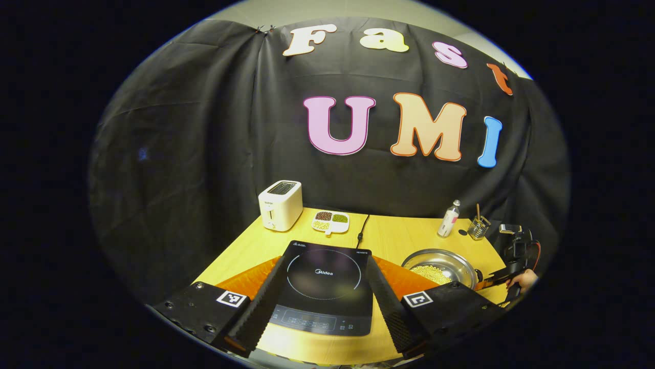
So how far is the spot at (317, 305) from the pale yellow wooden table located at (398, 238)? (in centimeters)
approx. 44.9 centimetres

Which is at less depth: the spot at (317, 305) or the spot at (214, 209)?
the spot at (317, 305)

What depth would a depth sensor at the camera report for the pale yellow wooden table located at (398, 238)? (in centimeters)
approx. 59.0 centimetres

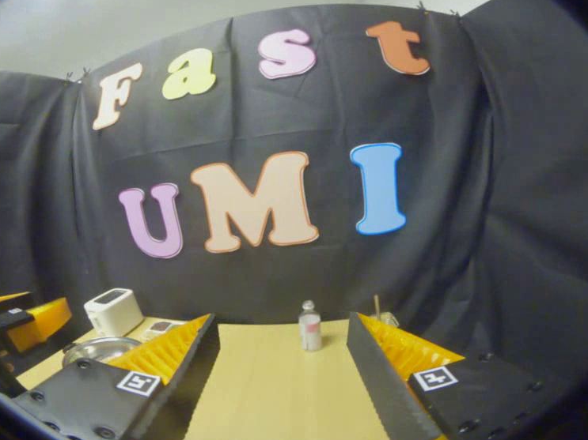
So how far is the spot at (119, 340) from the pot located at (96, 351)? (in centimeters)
approx. 11.0 centimetres

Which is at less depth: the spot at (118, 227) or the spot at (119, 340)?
the spot at (119, 340)

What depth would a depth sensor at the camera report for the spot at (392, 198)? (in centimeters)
approx. 77.0 centimetres

